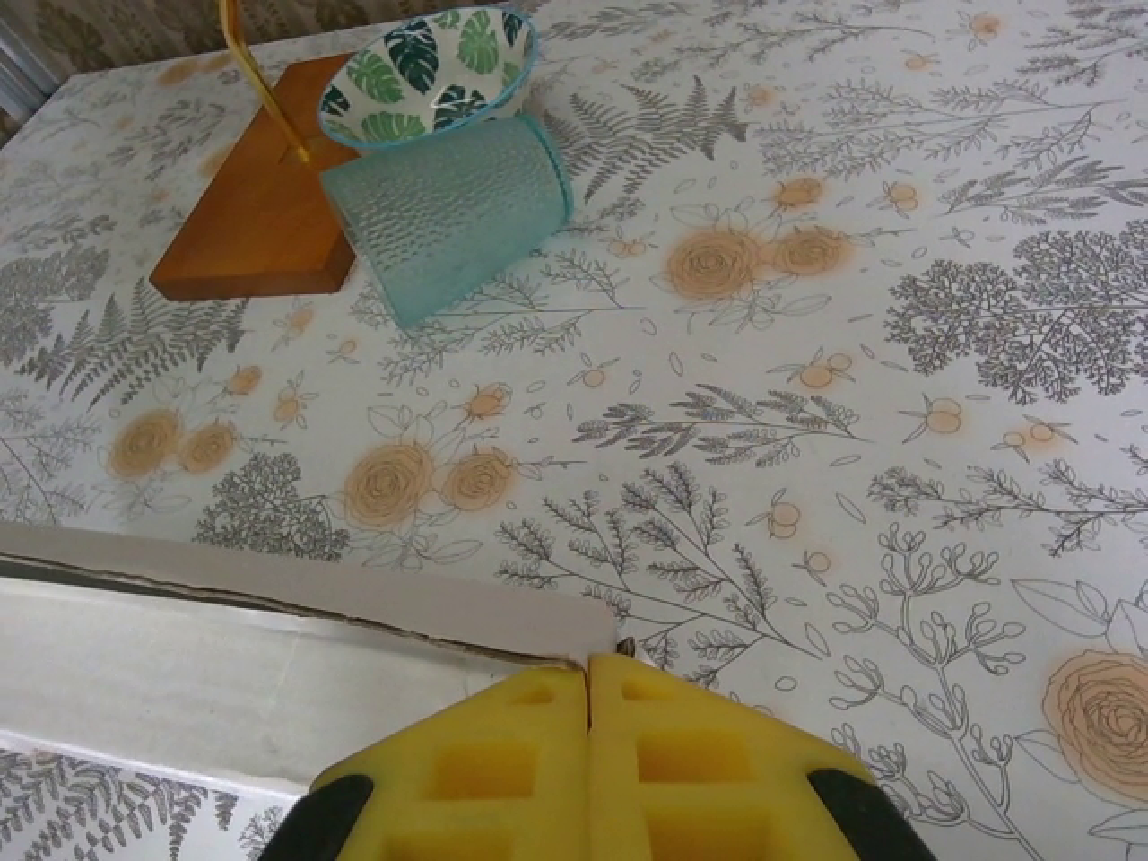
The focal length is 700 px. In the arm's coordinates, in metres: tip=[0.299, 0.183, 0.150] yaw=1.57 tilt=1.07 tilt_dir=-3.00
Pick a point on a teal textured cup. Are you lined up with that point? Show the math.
Teal textured cup: at (440, 210)
Spot straight below the gripper: (711, 814)
Offset right in the image ≈ -0.078 m
Offset up in the image ≈ 0.222 m
Image right, in the arm's axes = (cos(yaw), sin(yaw)) = (cos(1.57), sin(1.57)) = (0.001, 1.000)
Image up, in the arm's axes = (-sin(yaw), cos(yaw)) = (-1.000, 0.001)
Move = offset right * image right + offset up * image up = -0.078 * (0.001, 1.000) + 0.222 * (-1.000, 0.001) = (-0.222, -0.078) m
New position = tip + move = (0.299, 0.183) + (-0.222, -0.078) = (0.077, 0.105) m
Length of the move = sqrt((-0.222)^2 + (-0.078)^2) = 0.235 m
Lined up (within 0.02 m)? 0.235 >= 0.02, so no
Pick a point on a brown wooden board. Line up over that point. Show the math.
Brown wooden board: at (260, 234)
Spot straight below the gripper: (711, 814)
Offset right in the image ≈ -0.211 m
Offset up in the image ≈ 0.295 m
Image right, in the arm's axes = (cos(yaw), sin(yaw)) = (cos(1.57), sin(1.57)) = (0.001, 1.000)
Image up, in the arm's axes = (-sin(yaw), cos(yaw)) = (-1.000, 0.001)
Move = offset right * image right + offset up * image up = -0.211 * (0.001, 1.000) + 0.295 * (-1.000, 0.001) = (-0.295, -0.211) m
New position = tip + move = (0.299, 0.183) + (-0.295, -0.211) = (0.004, -0.028) m
Length of the move = sqrt((-0.295)^2 + (-0.211)^2) = 0.363 m
Lined up before moving (within 0.02 m)? 0.363 >= 0.02, so no
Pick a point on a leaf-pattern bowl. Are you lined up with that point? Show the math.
Leaf-pattern bowl: at (449, 70)
Spot straight below the gripper: (711, 814)
Offset right in the image ≈ -0.100 m
Offset up in the image ≈ 0.389 m
Image right, in the arm's axes = (cos(yaw), sin(yaw)) = (cos(1.57), sin(1.57)) = (0.001, 1.000)
Image up, in the arm's axes = (-sin(yaw), cos(yaw)) = (-1.000, 0.001)
Move = offset right * image right + offset up * image up = -0.100 * (0.001, 1.000) + 0.389 * (-1.000, 0.001) = (-0.389, -0.100) m
New position = tip + move = (0.299, 0.183) + (-0.389, -0.100) = (-0.090, 0.083) m
Length of the move = sqrt((-0.389)^2 + (-0.100)^2) = 0.402 m
Lined up (within 0.02 m)? 0.402 >= 0.02, so no
